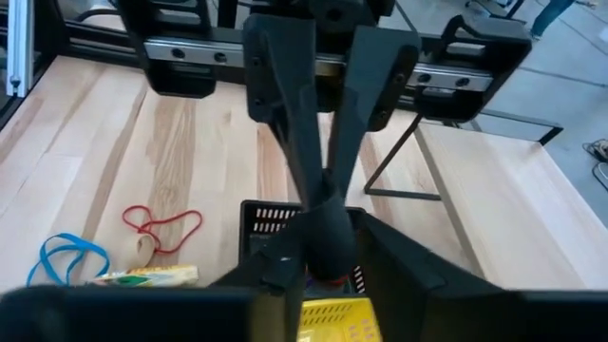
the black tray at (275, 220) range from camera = 376 millimetres
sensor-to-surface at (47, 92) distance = 439 millimetres
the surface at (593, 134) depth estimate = 2892 millimetres
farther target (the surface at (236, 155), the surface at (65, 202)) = the surface at (236, 155)
